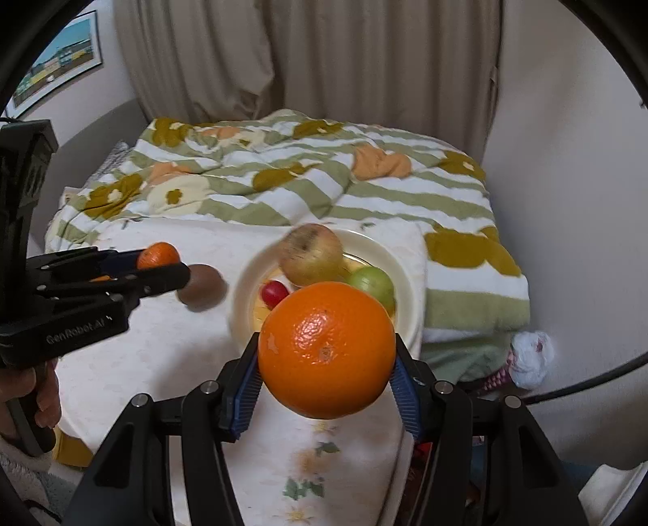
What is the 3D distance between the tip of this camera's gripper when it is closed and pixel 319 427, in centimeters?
13.0

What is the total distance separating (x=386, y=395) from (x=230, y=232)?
0.31 metres

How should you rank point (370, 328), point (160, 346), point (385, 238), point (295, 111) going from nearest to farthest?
1. point (370, 328)
2. point (160, 346)
3. point (385, 238)
4. point (295, 111)

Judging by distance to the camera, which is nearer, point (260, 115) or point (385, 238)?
point (385, 238)

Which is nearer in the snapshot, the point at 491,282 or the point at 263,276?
the point at 263,276

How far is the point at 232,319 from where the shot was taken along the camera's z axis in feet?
0.78

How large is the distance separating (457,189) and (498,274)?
42.7 centimetres

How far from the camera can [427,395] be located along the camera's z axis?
0.07 meters

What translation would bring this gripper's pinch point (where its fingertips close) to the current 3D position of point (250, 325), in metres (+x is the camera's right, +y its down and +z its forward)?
(-0.083, 0.017, 0.130)

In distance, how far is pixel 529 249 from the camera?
607 millimetres

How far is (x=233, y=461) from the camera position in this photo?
0.589 ft

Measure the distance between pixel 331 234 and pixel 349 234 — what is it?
55mm

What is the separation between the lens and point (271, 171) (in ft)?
2.42

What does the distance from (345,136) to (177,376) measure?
1.03 meters

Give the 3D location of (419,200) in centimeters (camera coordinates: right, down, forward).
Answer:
(28.4, -22.9, 68.2)

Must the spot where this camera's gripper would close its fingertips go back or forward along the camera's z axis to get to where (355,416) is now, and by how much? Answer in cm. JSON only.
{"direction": "forward", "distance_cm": 8.0}

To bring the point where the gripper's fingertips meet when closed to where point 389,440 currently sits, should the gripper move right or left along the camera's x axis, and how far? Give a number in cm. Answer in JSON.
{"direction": "right", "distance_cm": 5.7}

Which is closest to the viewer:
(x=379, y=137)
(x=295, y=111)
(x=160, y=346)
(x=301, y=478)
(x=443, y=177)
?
(x=301, y=478)

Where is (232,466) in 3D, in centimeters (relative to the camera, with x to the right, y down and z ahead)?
(-9.0, 18.5, 17.6)

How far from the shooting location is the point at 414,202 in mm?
679

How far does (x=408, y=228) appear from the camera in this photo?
0.34 m

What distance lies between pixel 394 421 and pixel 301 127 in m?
1.17

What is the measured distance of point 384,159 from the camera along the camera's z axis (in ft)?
2.55

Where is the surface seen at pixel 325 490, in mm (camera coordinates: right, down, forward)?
(0, 194, 164)

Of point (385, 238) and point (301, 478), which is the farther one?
point (385, 238)

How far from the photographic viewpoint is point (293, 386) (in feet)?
0.27

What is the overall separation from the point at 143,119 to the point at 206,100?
0.58 metres
